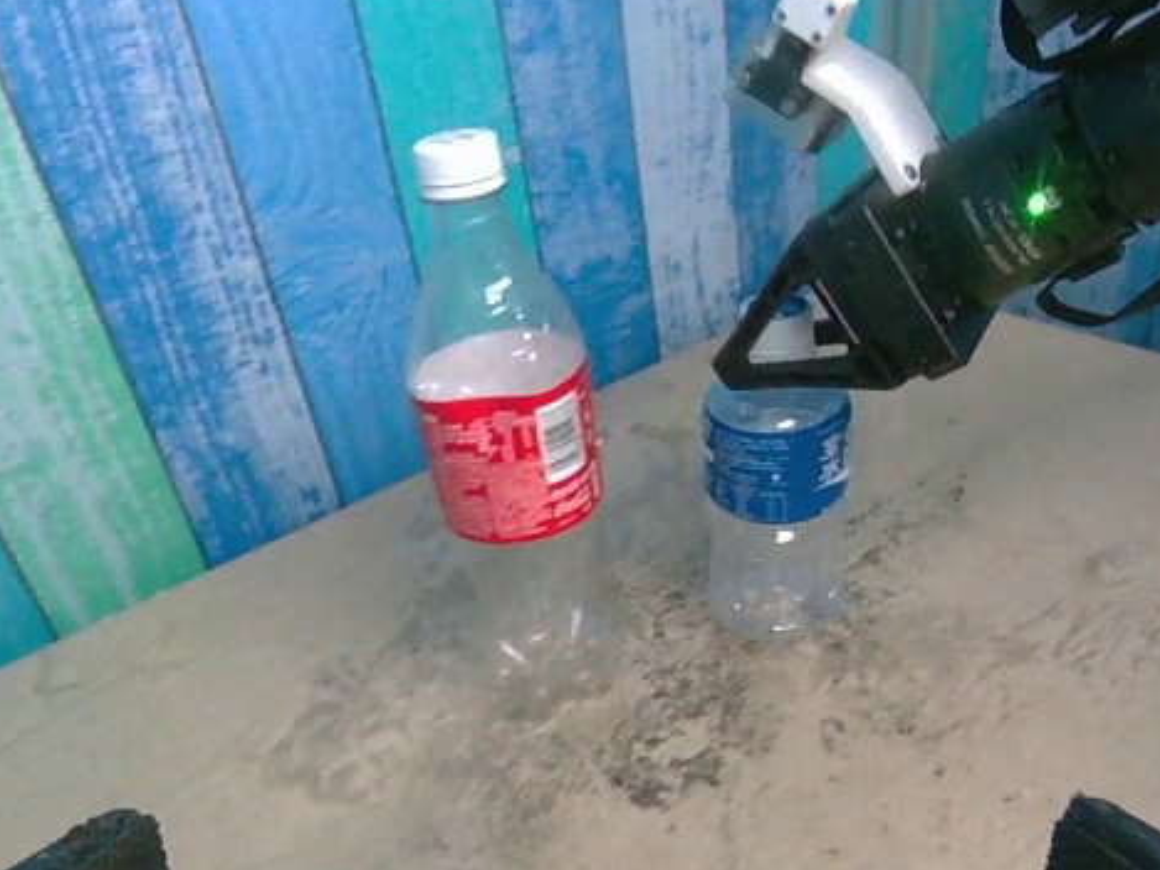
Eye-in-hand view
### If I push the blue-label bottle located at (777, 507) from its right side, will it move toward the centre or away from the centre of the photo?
toward the centre

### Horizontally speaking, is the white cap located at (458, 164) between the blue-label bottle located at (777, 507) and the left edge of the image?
yes

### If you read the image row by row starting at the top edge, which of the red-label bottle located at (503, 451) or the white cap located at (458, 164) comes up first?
the white cap

